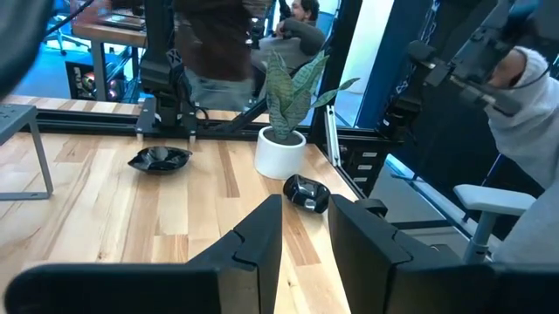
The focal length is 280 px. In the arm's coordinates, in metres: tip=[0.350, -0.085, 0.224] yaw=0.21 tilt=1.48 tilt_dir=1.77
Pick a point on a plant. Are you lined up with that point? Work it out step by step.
Plant: at (288, 96)
Spot straight below the gripper: below the image
Offset right in the image ≈ 0.006 m
Offset up in the image ≈ 0.405 m
Image right, in the arm's axes = (cos(yaw), sin(yaw)) = (cos(0.21), sin(0.21)) = (0.978, 0.208)
Image up, in the arm's axes = (-sin(yaw), cos(yaw)) = (-0.208, 0.978)
Move = offset right * image right + offset up * image up = 0.006 * (0.978, 0.208) + 0.405 * (-0.208, 0.978) = (-0.078, 0.397) m
Target = tip + move = (0.350, -0.085) + (-0.078, 0.397) = (0.272, 0.312) m
Distance to move = sqrt((-0.078)^2 + 0.397^2) = 0.405 m
Lined up (within 0.02 m)? 0.405 >= 0.02, so no
